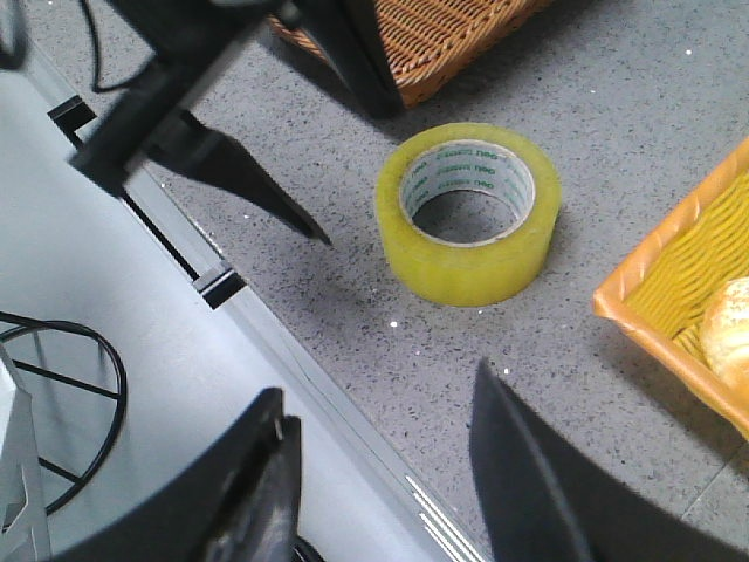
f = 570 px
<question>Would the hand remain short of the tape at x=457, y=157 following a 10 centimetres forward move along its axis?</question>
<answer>yes</answer>
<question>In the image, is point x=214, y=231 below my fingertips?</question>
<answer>No.</answer>
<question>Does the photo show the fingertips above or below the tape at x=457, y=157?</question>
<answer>Below.</answer>
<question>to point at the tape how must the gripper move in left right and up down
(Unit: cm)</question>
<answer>5.1 centimetres right and 0.6 centimetres up.</answer>
